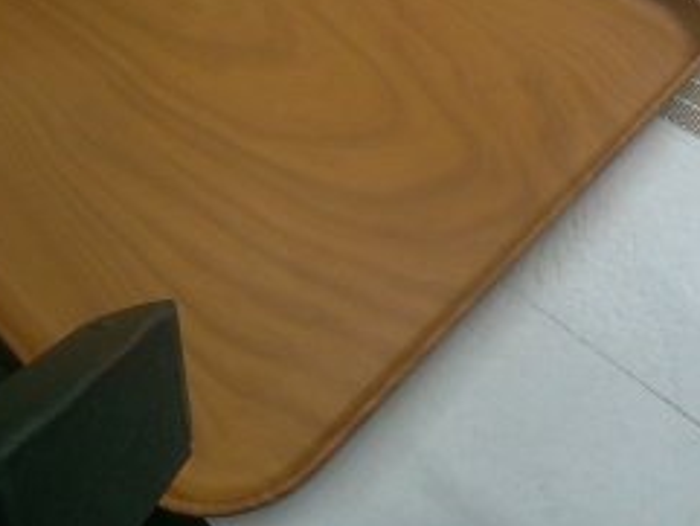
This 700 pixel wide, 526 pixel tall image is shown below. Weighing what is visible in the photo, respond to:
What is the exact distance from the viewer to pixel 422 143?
0.225 metres

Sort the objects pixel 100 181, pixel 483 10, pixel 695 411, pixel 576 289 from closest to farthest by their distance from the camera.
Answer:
pixel 695 411
pixel 576 289
pixel 100 181
pixel 483 10

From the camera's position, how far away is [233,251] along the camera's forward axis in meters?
0.209

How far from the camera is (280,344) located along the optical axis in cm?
19.0

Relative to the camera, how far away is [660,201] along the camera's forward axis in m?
0.206

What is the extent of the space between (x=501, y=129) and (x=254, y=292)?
104mm

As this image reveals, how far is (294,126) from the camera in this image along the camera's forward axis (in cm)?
23.5

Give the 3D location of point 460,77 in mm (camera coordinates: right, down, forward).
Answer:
(43, -71, 239)

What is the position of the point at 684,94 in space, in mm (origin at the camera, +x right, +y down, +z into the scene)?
(129, -65, 230)

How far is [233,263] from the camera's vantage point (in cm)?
20.7

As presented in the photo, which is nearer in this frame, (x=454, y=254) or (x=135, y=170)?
(x=454, y=254)

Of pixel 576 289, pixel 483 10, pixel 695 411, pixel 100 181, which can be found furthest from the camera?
pixel 483 10

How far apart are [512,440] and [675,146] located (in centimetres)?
12.7

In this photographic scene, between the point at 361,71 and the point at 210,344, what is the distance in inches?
4.73

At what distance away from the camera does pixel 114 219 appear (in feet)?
0.727

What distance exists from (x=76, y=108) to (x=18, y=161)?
0.093ft

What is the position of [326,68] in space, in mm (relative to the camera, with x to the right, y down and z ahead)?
(-8, -75, 249)

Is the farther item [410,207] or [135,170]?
[135,170]

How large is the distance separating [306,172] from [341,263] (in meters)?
0.039

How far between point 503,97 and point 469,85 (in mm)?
14

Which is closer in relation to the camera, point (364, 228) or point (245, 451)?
point (245, 451)

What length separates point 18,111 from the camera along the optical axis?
0.253 meters

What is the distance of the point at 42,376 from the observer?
0.072 meters
